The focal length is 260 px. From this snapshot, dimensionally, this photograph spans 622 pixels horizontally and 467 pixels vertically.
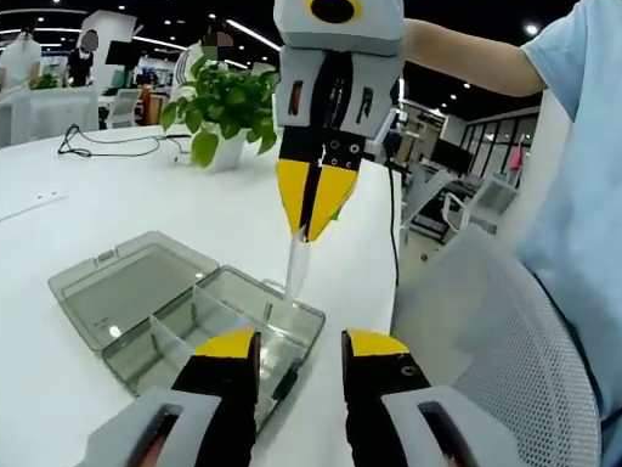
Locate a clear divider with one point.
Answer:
(295, 270)

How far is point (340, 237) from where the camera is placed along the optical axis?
500 mm

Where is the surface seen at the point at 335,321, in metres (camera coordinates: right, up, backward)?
(0.030, -0.104, -0.290)

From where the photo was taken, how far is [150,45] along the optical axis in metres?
3.39

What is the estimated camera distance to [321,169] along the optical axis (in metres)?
0.15

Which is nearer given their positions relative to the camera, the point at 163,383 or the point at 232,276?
the point at 163,383

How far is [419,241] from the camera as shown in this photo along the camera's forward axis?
2.69 meters

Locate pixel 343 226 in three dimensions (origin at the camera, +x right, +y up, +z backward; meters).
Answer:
(0.070, 0.014, -0.551)

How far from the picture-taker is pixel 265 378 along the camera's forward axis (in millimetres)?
197

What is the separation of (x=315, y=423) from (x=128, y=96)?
310.5cm

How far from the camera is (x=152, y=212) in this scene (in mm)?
372

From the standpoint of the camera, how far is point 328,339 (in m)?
0.26

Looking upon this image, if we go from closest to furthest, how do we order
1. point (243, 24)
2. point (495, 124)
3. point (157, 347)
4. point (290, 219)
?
point (290, 219) < point (157, 347) < point (243, 24) < point (495, 124)

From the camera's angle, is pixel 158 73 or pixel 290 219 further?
pixel 158 73

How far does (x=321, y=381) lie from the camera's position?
0.21 meters

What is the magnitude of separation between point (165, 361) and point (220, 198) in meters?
0.38

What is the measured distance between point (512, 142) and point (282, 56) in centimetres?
522.9

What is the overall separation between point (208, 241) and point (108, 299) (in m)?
0.19
